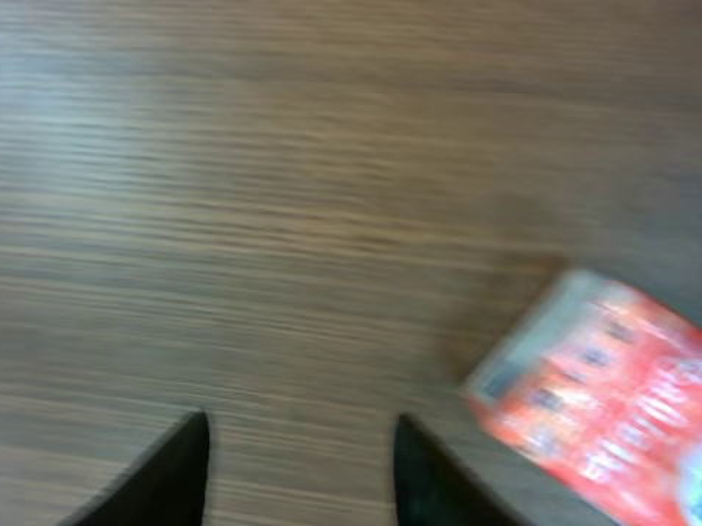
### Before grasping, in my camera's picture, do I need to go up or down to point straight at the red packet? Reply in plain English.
Judging by the wrist camera, the tool tip reaches alignment with the red packet by moving down.

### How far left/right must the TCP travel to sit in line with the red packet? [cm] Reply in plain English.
The arm's lateral step to align the jaws with the red packet is 9 cm right.

